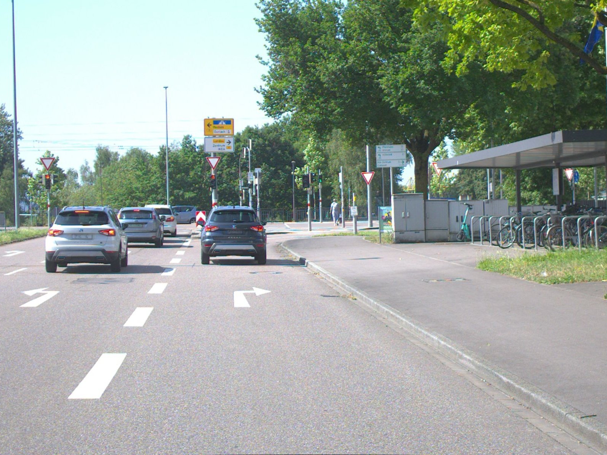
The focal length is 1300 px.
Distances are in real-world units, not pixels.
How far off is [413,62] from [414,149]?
3201mm

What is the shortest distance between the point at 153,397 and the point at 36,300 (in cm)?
1103

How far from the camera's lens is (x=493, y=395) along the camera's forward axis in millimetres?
10767

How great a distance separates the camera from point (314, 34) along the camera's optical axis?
4474 centimetres

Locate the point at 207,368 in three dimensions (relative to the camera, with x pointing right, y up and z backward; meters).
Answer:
(-0.91, -1.33, -12.38)

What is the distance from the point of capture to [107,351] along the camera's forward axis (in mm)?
13711

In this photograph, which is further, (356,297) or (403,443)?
(356,297)

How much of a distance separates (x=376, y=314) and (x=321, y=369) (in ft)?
21.3

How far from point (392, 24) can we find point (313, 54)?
10.2 feet

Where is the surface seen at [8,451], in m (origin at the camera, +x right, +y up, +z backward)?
(-1.85, -1.40, -8.18)

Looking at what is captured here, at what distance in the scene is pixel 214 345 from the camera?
47.3ft

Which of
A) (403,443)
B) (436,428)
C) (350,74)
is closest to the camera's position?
(403,443)

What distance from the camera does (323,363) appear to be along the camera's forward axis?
42.4 ft

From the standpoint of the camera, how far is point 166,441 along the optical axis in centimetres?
859

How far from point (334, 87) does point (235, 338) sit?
2983 cm

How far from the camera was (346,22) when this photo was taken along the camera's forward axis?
4591 cm

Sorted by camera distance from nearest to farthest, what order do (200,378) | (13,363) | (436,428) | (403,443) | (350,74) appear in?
1. (403,443)
2. (436,428)
3. (200,378)
4. (13,363)
5. (350,74)

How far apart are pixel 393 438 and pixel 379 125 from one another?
39.1m

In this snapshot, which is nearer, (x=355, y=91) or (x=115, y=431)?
(x=115, y=431)

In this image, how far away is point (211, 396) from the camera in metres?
10.5

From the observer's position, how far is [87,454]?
815 centimetres

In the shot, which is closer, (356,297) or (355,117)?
(356,297)

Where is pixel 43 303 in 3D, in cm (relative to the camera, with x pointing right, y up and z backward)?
(-403, -117, -2020)
